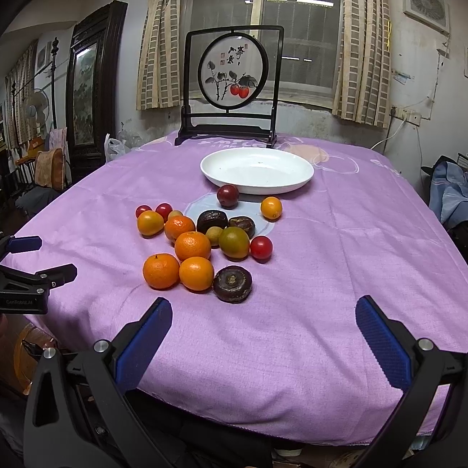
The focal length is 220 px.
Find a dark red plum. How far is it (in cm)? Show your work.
Pixel: (228, 195)
Edge pixels: (216, 194), (238, 198)
Size in pixels = √((238 - 216)² + (198 - 194)²) = 22 px
True size ≈ 3.9 cm
Depth = focal length × true size / size in pixels = 220 × 3.9 / 22 = 39.0 cm
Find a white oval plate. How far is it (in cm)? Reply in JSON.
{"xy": [256, 171], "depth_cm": 51.5}
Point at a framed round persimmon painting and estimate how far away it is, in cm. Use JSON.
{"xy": [231, 81], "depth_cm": 62.6}
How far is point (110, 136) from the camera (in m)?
1.30
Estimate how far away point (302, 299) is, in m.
0.23
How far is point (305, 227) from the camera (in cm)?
34.4
